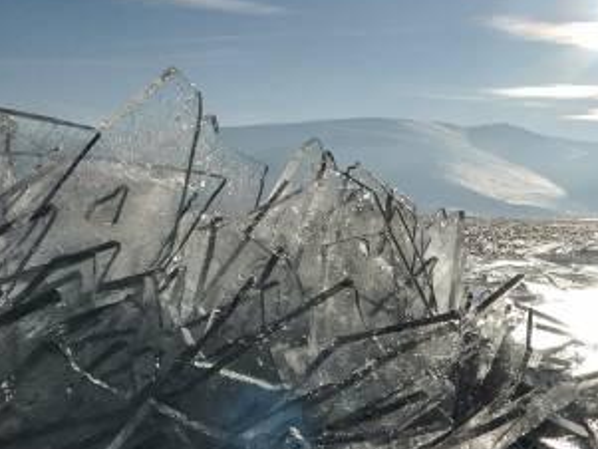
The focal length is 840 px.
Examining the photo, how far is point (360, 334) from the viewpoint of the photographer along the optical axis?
70.3 inches

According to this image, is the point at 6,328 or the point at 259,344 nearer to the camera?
the point at 6,328

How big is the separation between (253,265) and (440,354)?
506 millimetres

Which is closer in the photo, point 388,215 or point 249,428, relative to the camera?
point 249,428

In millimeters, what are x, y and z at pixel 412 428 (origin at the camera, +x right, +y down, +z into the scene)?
(233, 418, 1707)

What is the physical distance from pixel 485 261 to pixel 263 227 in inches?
196

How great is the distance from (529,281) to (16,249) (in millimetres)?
4090

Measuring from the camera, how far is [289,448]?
4.66ft

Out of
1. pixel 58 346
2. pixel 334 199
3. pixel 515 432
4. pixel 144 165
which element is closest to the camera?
pixel 58 346

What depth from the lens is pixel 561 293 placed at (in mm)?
4657

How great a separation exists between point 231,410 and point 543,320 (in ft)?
7.27

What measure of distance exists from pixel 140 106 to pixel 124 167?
0.22 m

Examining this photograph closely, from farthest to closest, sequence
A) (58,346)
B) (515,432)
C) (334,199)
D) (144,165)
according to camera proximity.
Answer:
(334,199), (144,165), (515,432), (58,346)

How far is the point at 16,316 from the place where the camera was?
1382 millimetres

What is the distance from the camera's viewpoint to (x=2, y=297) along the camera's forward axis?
1.55 m

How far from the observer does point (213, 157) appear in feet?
7.42

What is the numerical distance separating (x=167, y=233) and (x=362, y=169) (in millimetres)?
1112

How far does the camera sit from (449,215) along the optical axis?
3259mm

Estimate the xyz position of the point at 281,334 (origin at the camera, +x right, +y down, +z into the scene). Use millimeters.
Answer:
(-34, 239, 1854)

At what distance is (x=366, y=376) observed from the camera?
68.9 inches

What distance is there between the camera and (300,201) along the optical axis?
2308mm

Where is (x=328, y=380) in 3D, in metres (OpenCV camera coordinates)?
(0.07, 0.33, 1.79)

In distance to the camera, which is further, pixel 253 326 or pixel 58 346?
pixel 253 326
